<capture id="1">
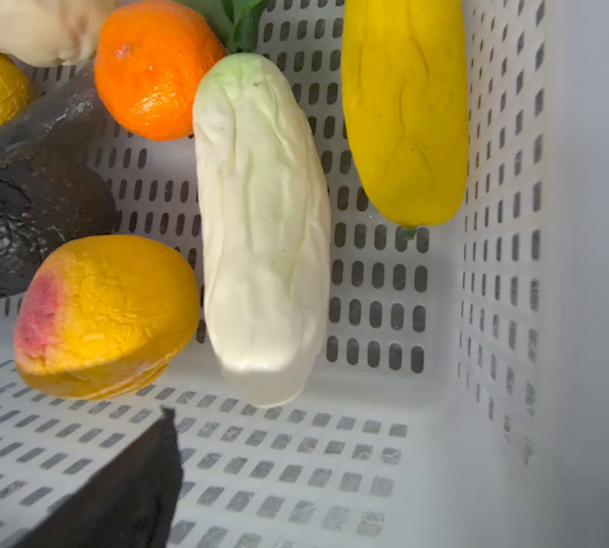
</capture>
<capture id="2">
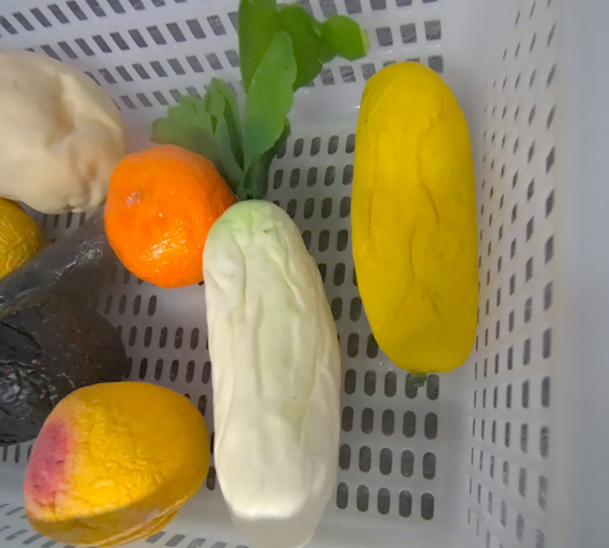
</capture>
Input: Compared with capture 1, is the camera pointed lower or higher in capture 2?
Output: higher
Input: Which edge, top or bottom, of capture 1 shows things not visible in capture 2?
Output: bottom
